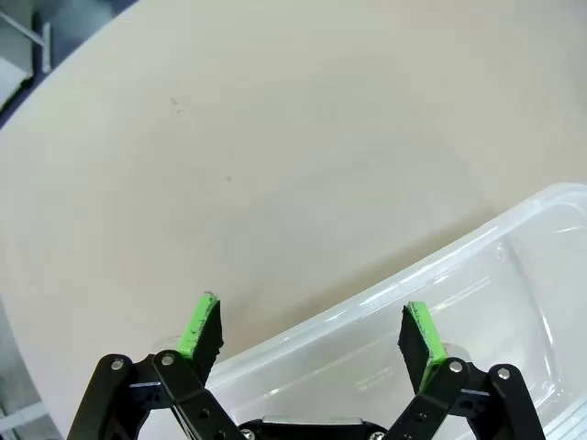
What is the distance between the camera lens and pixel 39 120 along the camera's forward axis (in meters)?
0.30

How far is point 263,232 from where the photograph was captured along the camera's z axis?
249 millimetres

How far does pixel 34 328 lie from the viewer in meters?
0.28

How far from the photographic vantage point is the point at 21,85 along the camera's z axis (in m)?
1.18

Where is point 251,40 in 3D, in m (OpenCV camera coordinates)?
(-0.038, -0.166, 0.268)

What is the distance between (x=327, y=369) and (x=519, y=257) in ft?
0.57

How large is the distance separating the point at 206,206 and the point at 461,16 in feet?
0.95

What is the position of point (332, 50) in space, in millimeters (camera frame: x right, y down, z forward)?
(33, -148, 255)

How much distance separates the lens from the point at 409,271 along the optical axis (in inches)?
9.05

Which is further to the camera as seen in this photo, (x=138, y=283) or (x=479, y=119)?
(x=138, y=283)

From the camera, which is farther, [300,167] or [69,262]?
[69,262]

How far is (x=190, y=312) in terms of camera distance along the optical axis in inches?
9.91

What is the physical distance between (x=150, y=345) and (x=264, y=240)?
136 millimetres

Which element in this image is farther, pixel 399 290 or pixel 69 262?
pixel 69 262

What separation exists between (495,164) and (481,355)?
14.9cm

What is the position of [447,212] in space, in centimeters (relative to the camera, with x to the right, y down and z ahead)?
(11.4, -0.9, 22.9)

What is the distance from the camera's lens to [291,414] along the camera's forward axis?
0.23 meters

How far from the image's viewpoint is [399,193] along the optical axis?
23.6 centimetres

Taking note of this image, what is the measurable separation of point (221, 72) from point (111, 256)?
7.50 inches

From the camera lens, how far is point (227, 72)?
0.27 meters

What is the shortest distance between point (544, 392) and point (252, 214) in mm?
294
